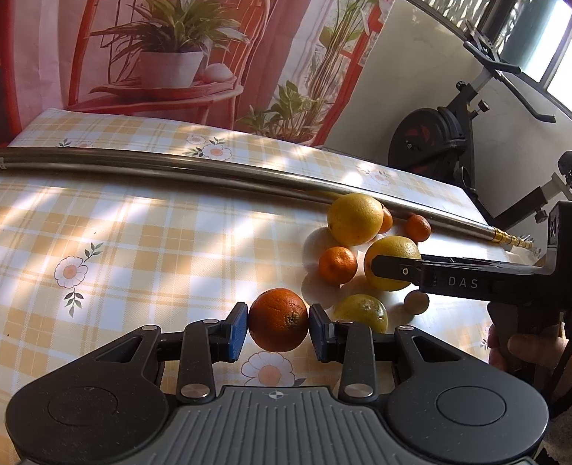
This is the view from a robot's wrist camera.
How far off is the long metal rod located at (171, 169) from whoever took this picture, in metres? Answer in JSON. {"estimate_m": 0.262}
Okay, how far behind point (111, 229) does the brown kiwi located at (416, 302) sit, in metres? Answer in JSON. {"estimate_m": 0.040}
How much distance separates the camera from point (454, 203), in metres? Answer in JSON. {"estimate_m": 0.509}
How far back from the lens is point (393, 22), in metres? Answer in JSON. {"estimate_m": 0.988}
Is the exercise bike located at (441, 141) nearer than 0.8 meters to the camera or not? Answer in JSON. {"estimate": false}
